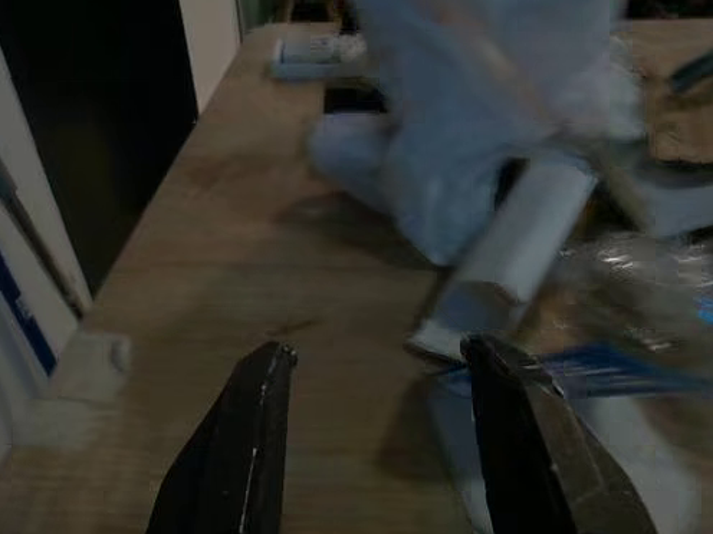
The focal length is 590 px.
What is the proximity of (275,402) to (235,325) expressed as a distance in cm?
14.2

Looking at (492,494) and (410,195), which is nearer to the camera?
(492,494)

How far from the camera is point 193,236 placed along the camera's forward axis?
0.915ft

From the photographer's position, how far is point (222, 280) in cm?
25.0

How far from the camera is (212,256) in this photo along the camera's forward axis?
0.265 meters

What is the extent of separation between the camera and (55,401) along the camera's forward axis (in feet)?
0.632

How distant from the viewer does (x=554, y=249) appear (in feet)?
0.749

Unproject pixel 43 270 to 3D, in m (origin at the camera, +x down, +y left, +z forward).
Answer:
(0.005, 0.415, 0.769)

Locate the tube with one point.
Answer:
(513,247)

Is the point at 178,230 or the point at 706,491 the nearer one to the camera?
the point at 706,491

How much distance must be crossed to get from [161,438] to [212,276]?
0.087 meters

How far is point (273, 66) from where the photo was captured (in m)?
0.498

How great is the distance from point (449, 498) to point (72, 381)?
0.435 feet

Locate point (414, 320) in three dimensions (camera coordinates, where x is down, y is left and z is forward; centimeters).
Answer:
(2.1, -2.2, 22.6)

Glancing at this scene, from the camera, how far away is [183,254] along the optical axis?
0.266m

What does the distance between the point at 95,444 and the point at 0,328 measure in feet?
2.171

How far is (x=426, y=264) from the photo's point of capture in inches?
10.09
